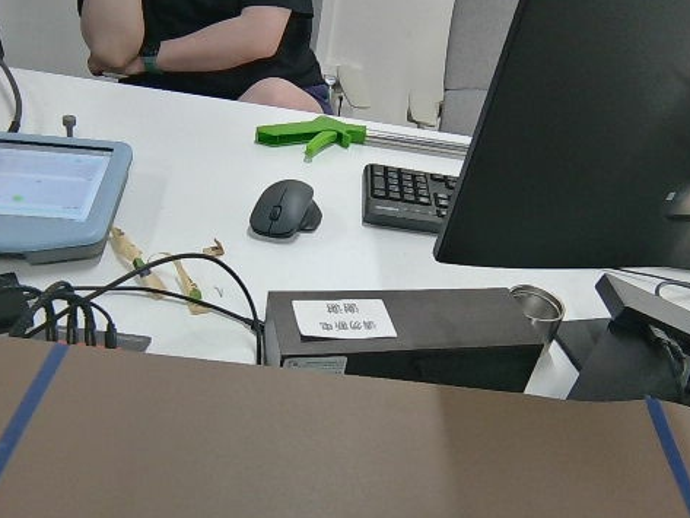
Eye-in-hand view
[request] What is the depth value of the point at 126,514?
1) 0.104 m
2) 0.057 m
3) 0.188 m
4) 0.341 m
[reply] 4) 0.341 m
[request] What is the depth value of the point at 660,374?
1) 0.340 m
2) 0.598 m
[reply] 2) 0.598 m
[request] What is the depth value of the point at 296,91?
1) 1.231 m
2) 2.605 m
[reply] 1) 1.231 m
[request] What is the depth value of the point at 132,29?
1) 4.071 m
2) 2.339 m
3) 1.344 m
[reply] 3) 1.344 m
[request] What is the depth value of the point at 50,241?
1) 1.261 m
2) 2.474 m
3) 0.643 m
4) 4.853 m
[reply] 3) 0.643 m
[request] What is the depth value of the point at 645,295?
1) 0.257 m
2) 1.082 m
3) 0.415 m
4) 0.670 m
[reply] 4) 0.670 m
